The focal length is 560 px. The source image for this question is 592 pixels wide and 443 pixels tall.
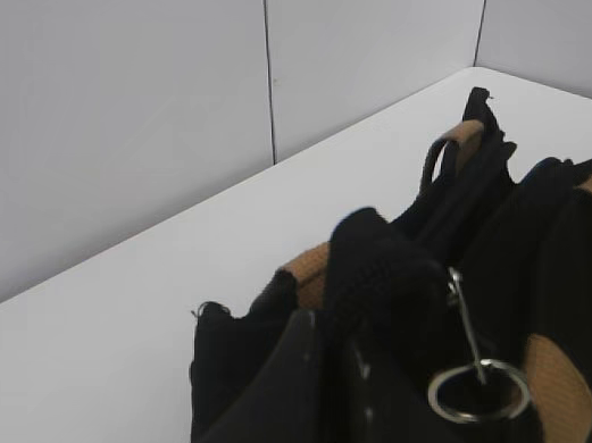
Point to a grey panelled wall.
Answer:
(125, 97)

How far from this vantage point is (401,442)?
0.072 meters

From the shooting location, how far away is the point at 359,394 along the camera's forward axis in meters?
0.085

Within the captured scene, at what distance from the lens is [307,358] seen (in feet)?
0.313

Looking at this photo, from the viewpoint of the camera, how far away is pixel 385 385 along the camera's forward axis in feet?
0.284

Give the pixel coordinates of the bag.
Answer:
[489,233]

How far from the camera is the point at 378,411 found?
0.080 m

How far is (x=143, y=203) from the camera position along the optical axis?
556 millimetres

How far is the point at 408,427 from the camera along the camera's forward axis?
7.6cm

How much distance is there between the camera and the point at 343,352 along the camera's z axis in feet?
0.324

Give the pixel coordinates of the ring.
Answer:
(480, 391)
